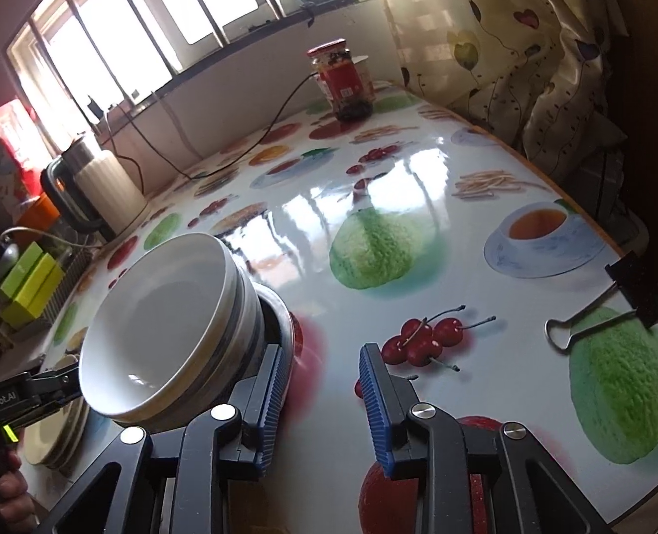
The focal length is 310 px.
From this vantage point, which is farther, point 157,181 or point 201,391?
point 157,181

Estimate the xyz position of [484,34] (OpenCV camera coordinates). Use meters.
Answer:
(0.269, -0.398, 0.360)

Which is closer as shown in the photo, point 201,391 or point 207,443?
point 207,443

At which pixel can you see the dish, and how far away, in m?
(282, 324), 0.160 m

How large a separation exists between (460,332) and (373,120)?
37.3cm

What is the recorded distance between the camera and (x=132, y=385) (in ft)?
0.415

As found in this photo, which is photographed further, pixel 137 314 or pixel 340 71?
pixel 340 71

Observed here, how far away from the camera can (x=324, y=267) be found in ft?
0.785

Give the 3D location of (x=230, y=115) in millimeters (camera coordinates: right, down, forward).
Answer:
(-228, -359, 634)

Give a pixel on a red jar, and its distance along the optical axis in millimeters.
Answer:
(344,80), 407 millimeters

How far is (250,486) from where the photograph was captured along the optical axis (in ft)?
0.444

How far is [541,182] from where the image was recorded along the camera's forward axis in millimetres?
208

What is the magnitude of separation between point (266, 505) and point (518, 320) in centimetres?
17.2

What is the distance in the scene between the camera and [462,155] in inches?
10.71

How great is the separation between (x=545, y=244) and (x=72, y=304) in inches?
27.72

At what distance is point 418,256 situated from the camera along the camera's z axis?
0.687ft

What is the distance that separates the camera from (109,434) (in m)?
0.195

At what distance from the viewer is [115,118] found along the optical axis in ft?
1.887

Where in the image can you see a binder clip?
(608,304)

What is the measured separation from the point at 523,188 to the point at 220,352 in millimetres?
245
